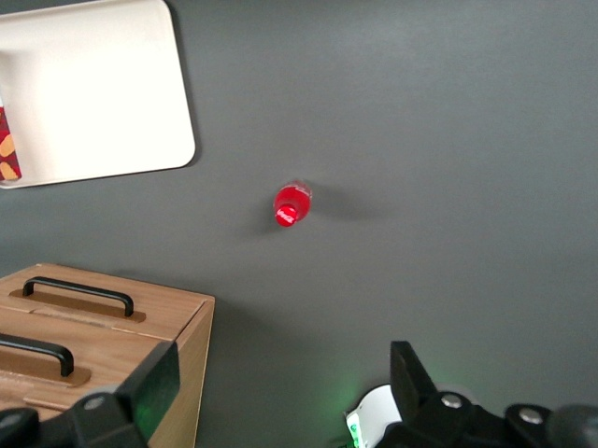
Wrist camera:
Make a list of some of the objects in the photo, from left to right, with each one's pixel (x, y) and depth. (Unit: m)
red snack package: [9, 170]; 0.600 m
white tray: [95, 89]; 0.575 m
wooden drawer cabinet: [106, 345]; 0.467 m
red bottle: [292, 202]; 0.475 m

